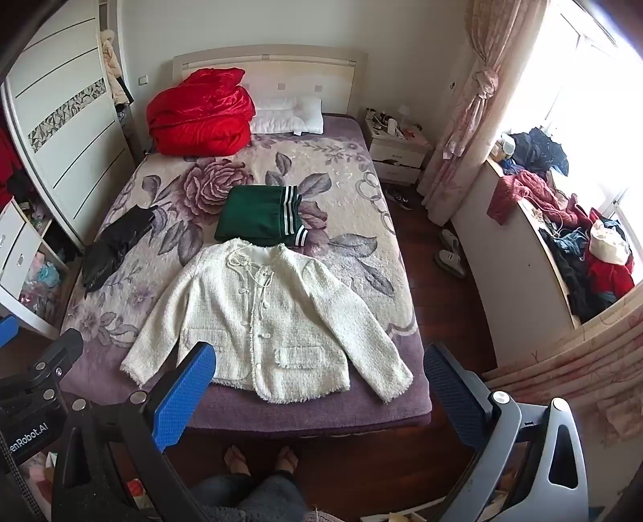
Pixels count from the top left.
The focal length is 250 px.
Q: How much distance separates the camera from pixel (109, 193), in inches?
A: Somewhere near 49.2 in.
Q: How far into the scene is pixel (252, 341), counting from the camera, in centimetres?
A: Roughly 60.6 cm from the viewpoint.
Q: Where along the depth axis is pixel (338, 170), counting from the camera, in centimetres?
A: Somewhere near 105.3 cm.
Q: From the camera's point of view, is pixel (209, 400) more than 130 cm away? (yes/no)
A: No.
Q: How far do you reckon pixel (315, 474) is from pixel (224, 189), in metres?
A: Best guess: 1.195 m.
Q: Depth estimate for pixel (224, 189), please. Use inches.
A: Depth: 37.3 in.
